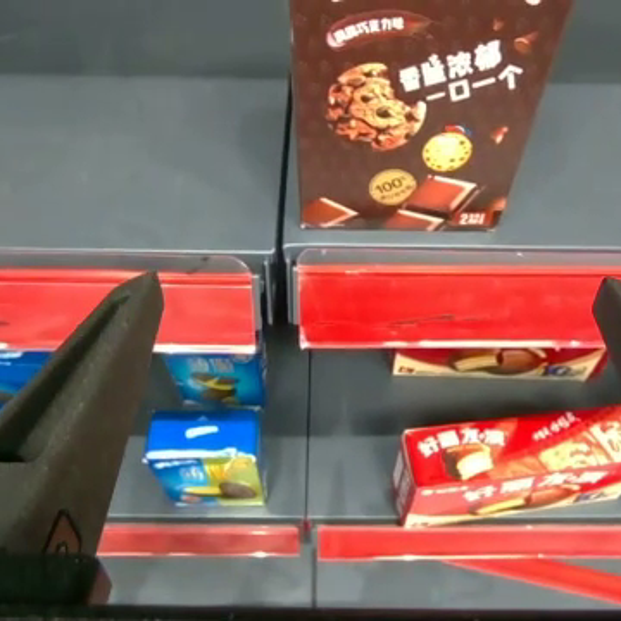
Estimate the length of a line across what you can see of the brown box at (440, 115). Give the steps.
Actual size: about 8.9 cm
Edges: (295, 115), (533, 115)
Size in pixels = 533 - 295 = 238 px
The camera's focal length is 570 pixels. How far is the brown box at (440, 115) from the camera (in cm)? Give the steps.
Distance from the camera = focal length * actual size / size in pixels = 570 * 8.9 / 238 = 21.3 cm
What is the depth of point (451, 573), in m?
0.756
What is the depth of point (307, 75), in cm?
19.8
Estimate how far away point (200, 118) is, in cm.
32.2
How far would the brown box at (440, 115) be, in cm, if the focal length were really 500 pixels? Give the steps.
Distance from the camera = focal length * actual size / size in pixels = 500 * 8.9 / 238 = 18.7 cm
